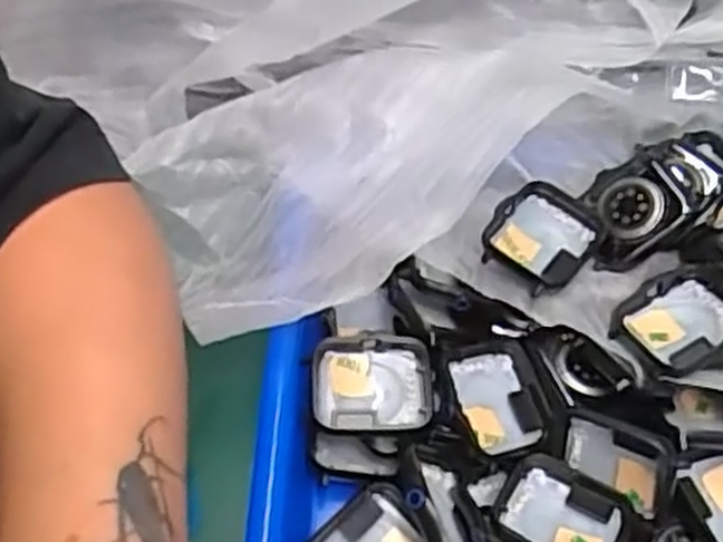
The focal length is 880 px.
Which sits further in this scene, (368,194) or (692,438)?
(368,194)

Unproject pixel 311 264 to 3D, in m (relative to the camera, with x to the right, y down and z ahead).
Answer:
(-0.019, -0.002, 0.331)

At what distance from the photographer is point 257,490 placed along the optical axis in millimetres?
288

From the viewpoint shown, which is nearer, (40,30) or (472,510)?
(472,510)

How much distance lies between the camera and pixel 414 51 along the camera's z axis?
37.5 centimetres

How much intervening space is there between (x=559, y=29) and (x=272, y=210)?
0.145 m

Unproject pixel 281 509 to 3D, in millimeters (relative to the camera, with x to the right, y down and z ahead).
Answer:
(-27, 79, 292)

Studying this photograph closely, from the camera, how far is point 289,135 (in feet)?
1.218

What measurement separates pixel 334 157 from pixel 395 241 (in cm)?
6.7

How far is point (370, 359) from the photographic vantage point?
1.064 ft

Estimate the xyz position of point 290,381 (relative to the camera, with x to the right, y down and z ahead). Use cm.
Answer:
(-2.6, 4.0, 31.7)

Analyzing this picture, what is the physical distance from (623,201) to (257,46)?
0.525ft

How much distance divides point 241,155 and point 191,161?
2.1 centimetres

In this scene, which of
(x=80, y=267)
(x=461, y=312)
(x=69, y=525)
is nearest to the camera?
(x=69, y=525)

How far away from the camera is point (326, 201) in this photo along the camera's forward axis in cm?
35.4

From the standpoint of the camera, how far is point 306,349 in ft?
1.057

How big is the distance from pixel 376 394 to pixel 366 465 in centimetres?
2.6

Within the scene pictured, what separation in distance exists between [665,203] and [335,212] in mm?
129

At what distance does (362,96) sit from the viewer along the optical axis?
1.217ft

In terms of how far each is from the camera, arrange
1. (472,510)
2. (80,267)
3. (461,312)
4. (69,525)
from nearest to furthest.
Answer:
(69,525), (80,267), (472,510), (461,312)

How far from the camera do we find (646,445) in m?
0.291

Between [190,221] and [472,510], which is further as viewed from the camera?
[190,221]

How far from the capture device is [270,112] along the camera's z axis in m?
0.372
